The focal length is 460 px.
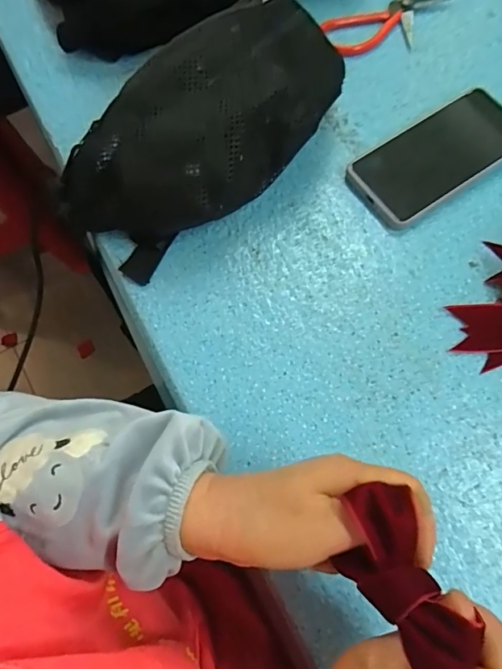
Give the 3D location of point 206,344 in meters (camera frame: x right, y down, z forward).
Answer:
(-0.035, 0.009, 0.362)

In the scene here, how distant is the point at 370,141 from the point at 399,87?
2.62 inches

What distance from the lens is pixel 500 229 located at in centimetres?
39.4

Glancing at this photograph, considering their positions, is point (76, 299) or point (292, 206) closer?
point (292, 206)

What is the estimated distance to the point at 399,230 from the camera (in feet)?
1.30

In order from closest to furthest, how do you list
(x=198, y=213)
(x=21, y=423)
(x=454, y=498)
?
(x=21, y=423), (x=454, y=498), (x=198, y=213)

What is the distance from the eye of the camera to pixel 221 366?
0.36m

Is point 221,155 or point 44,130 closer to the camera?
point 221,155

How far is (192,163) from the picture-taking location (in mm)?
339

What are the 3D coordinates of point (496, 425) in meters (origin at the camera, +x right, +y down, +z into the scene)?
(0.185, 0.068, 0.335)

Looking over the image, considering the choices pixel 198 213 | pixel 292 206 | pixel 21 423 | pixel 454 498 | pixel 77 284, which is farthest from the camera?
pixel 77 284

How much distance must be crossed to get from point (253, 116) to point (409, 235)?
0.535ft

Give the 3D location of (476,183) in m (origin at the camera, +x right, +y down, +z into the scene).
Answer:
(0.203, -0.136, 0.413)

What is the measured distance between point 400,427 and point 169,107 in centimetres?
28.9

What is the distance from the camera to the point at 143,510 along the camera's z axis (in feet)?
0.76

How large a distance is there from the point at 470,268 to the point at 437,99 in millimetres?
182

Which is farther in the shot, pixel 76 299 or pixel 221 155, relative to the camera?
pixel 76 299

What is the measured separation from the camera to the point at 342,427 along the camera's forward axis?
33.7 cm

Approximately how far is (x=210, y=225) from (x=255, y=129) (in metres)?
0.09

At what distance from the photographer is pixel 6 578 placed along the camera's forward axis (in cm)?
20.9

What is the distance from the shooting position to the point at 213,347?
0.36 metres

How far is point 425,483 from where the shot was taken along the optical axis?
1.050 feet

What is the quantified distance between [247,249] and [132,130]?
12.3cm
